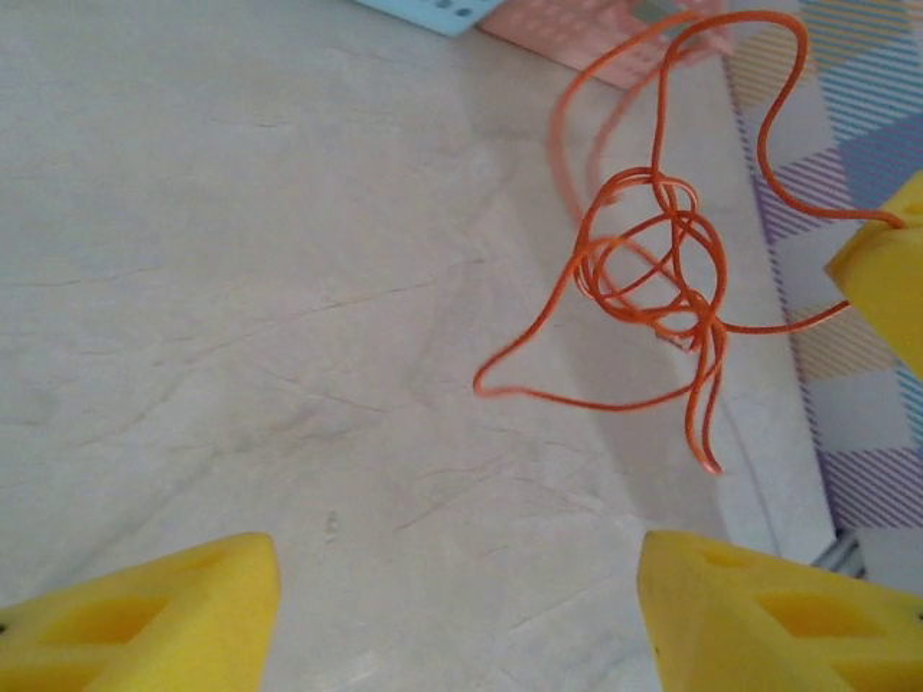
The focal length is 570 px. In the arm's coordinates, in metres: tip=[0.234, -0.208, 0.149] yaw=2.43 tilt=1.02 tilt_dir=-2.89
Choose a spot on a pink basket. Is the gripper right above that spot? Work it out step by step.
Pink basket: at (571, 32)
Going straight down, the gripper lands at: (182, 550)
Offset right in the picture ≈ 0.179 m
Offset up in the picture ≈ 0.312 m
Picture right, in the arm's axes = (cos(yaw), sin(yaw)) = (cos(2.43), sin(2.43)) = (-0.757, 0.653)
Picture up, in the arm's axes = (-sin(yaw), cos(yaw)) = (-0.653, -0.757)
Move = offset right × picture right + offset up × picture up = 0.179 × (-0.757, 0.653) + 0.312 × (-0.653, -0.757) = (-0.339, -0.119) m
New position = tip + move = (0.234, -0.208) + (-0.339, -0.119) = (-0.105, -0.327) m
Distance to move = √((-0.339)² + (-0.119)²) = 0.359 m
Lined up (within 0.02 m)? 0.359 ≥ 0.02, so no
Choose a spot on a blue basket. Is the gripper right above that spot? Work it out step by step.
Blue basket: at (434, 20)
Going straight down, the gripper lands at: (182, 550)
Offset right in the picture ≈ 0.084 m
Offset up in the picture ≈ 0.269 m
Picture right, in the arm's axes = (cos(yaw), sin(yaw)) = (cos(2.43), sin(2.43)) = (-0.757, 0.653)
Picture up, in the arm's axes = (-sin(yaw), cos(yaw)) = (-0.653, -0.757)
Move = offset right × picture right + offset up × picture up = 0.084 × (-0.757, 0.653) + 0.269 × (-0.653, -0.757) = (-0.239, -0.149) m
New position = tip + move = (0.234, -0.208) + (-0.239, -0.149) = (-0.005, -0.357) m
Distance to move = √((-0.239)² + (-0.149)²) = 0.282 m
Lined up (within 0.02 m)? 0.282 ≥ 0.02, so no
